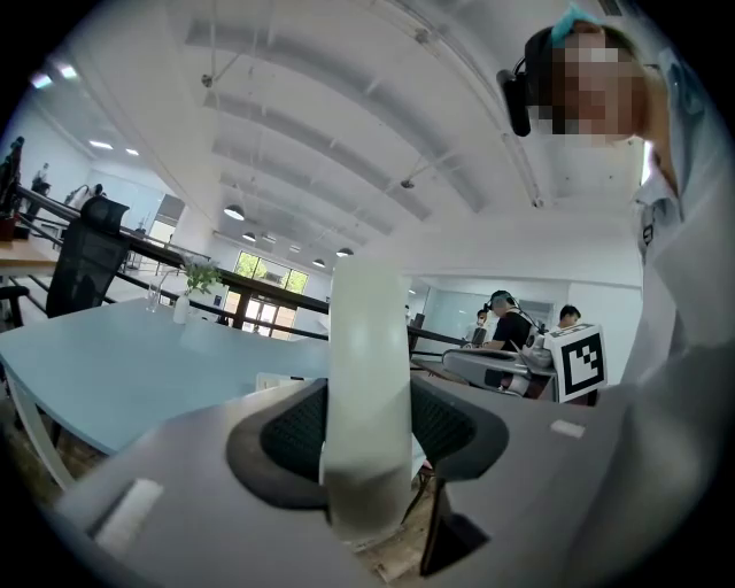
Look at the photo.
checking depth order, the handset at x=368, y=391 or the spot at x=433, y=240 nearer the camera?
the handset at x=368, y=391
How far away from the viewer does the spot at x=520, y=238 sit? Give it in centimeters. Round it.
about 230 cm
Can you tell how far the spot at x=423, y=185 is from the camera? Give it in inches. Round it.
about 124 in
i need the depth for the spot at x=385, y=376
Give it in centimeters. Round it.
about 9 cm
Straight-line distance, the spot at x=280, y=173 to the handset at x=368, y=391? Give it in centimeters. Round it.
about 536 cm
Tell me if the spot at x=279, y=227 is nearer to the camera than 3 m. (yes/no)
no
